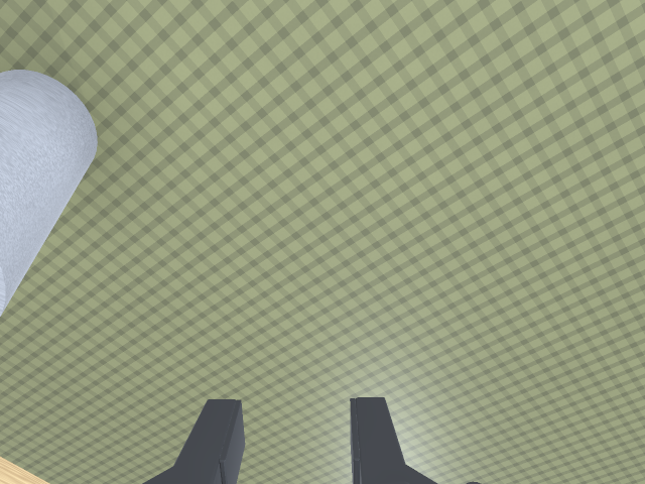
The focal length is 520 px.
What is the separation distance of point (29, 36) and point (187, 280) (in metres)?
0.121

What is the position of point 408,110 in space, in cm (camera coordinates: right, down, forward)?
(3.4, -5.1, 20.1)

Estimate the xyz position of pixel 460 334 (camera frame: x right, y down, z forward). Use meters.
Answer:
(0.071, 0.048, 0.267)

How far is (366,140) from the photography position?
209mm

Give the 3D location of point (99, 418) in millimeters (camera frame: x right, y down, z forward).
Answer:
(-137, 108, 317)

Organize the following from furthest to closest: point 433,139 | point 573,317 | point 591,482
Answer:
point 591,482, point 573,317, point 433,139

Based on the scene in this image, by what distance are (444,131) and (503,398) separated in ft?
0.555

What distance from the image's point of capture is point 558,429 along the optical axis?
0.308 metres

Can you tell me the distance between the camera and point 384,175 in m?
0.218

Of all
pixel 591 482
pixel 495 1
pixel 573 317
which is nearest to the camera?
pixel 495 1

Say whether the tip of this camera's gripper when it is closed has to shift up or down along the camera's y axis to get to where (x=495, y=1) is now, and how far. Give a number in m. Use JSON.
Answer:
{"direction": "up", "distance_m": 0.127}

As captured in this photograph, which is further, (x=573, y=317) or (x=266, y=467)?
(x=266, y=467)

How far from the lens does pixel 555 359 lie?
27.6 cm

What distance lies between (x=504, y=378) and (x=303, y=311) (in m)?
0.119

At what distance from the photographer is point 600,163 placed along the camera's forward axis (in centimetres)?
21.2

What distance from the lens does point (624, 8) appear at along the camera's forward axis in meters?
0.179

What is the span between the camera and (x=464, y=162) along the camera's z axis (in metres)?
0.213

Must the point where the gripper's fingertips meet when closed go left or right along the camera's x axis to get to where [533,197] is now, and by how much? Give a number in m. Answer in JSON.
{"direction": "right", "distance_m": 0.097}

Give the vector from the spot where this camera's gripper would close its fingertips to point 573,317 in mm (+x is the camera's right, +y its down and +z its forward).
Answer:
(132, -7, 131)

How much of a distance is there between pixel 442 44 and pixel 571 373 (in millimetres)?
194

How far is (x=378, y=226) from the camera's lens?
0.232m

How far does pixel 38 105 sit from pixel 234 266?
4.19 inches

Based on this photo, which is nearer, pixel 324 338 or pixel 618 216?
pixel 618 216

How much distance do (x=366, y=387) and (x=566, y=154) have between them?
0.532 ft

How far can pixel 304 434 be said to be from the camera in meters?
0.319

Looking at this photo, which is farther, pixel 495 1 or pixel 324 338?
pixel 324 338

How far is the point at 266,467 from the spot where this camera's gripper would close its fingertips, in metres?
0.239
